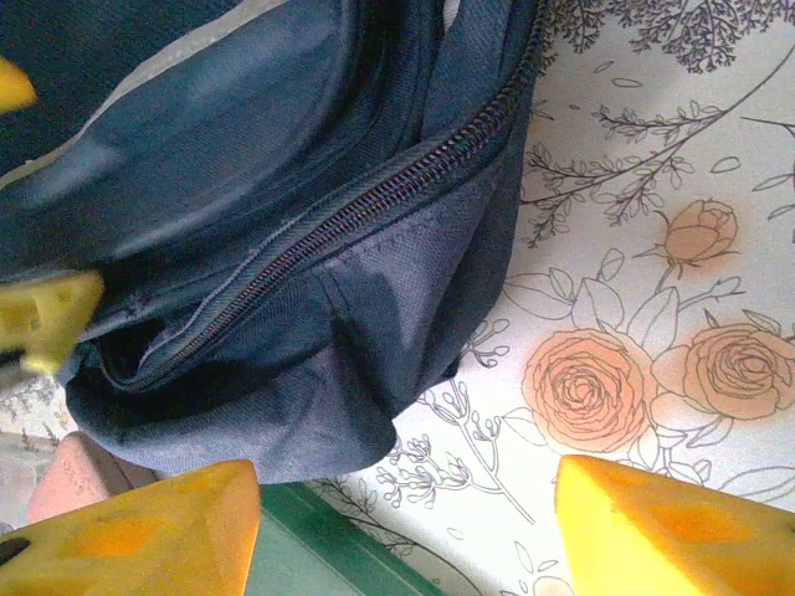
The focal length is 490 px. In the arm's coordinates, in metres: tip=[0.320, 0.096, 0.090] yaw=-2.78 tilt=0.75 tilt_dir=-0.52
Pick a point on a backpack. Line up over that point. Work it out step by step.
Backpack: pixel (288, 198)
Where the gripper would land: (525, 427)
Offset right in the image ≈ -0.053 m
Offset up in the image ≈ 0.074 m
Image right, in the arm's axes = (cos(yaw), sin(yaw)) = (cos(-2.78), sin(-2.78)) = (-0.935, -0.354)
Image up, in the arm's axes = (-sin(yaw), cos(yaw)) = (0.354, -0.935)
Move = offset right × image right + offset up × image up = -0.053 × (-0.935, -0.354) + 0.074 × (0.354, -0.935) = (0.076, -0.050) m
New position = tip + move = (0.320, 0.096) + (0.076, -0.050) = (0.396, 0.046) m
Distance to move = √(0.076² + (-0.050)²) = 0.091 m
Lined up before the move (within 0.02 m)? 0.091 ≥ 0.02, so no
